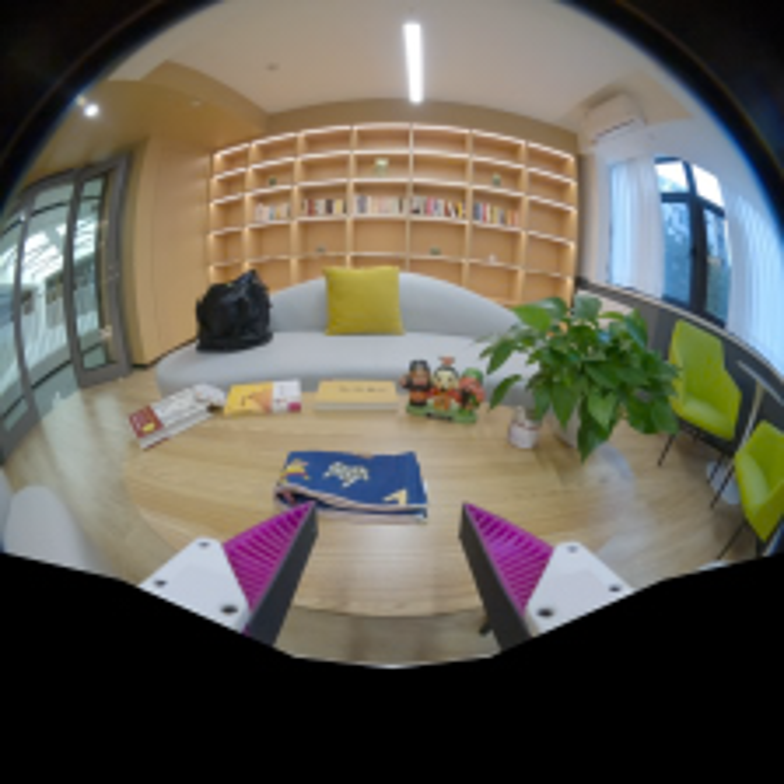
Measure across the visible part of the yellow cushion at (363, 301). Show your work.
True span ≈ 36.8 cm
Opposite edges: (327, 301), (397, 301)
Span in the image = 397 − 327 = 70 px
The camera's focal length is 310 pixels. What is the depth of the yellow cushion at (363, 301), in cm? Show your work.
Distance from the camera = focal length × true span / span in the image = 310 × 36.8 / 70 = 163.0 cm
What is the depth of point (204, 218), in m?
2.322
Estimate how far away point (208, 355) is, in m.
1.208
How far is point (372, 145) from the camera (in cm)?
228.3
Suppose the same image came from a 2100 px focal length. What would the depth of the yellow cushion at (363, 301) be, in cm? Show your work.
Distance from the camera = focal length × true span / span in the image = 2100 × 36.8 / 70 = 1104.0 cm
